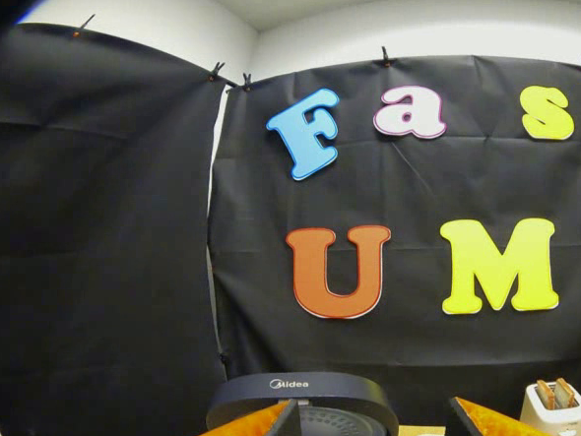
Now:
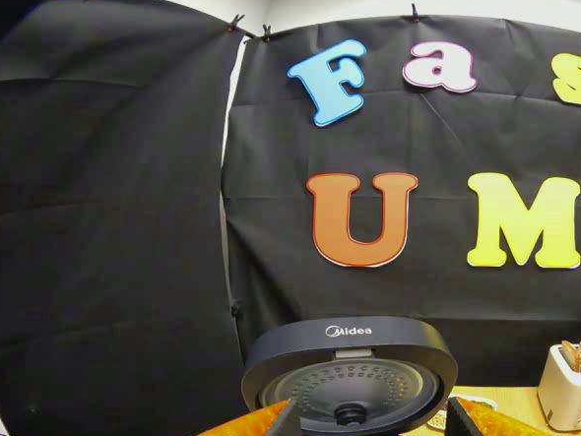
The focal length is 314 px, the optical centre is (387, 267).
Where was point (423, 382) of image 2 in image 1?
[372, 428]
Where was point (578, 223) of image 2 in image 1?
[554, 263]
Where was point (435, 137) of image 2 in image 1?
[407, 186]
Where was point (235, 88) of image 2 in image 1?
[218, 140]
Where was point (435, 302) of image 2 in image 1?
[414, 350]
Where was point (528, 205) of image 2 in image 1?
[501, 249]
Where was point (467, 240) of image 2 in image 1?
[442, 289]
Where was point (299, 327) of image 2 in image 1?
[251, 378]
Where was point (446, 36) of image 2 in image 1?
[416, 80]
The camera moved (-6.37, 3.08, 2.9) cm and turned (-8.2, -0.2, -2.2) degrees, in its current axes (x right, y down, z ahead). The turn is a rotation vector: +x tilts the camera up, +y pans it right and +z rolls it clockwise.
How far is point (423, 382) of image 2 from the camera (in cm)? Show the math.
Same point in image 1: (372, 428)
Lens distortion: too large to triangulate
Depth ~ 31.7 cm
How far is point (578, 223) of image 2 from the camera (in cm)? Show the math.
Same point in image 1: (554, 263)
Lens distortion: too large to triangulate
Depth ~ 76.5 cm
